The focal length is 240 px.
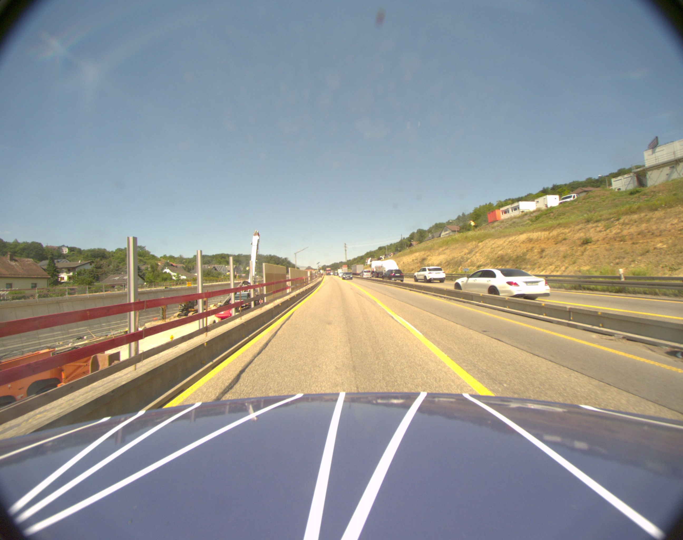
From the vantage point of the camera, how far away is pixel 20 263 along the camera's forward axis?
5085 cm

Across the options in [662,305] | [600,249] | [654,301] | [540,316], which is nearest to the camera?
[540,316]

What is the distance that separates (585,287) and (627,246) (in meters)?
7.56

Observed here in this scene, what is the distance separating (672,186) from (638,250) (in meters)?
24.8

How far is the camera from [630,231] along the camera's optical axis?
1806 cm

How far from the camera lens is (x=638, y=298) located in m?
10.7

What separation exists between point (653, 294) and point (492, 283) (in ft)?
22.9

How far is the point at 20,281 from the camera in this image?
48.7 metres

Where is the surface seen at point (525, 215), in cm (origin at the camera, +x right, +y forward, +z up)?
(3475, 4555, 1076)

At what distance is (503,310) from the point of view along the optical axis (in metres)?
8.08

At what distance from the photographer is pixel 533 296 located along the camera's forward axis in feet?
29.0

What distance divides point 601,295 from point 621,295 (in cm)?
66

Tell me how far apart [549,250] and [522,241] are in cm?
623

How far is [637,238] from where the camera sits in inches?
669

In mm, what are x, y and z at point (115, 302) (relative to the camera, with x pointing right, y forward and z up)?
(-30912, 32572, -3988)

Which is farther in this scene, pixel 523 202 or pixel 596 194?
pixel 523 202

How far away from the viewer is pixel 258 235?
46269 millimetres

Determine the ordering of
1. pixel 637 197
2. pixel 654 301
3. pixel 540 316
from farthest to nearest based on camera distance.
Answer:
pixel 637 197
pixel 654 301
pixel 540 316

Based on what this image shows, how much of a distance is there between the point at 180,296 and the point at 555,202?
77423 millimetres

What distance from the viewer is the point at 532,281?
922cm

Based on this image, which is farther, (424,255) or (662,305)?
(424,255)

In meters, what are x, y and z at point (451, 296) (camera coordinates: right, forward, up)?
(5.24, 11.60, -1.15)

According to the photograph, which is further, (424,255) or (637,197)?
(424,255)
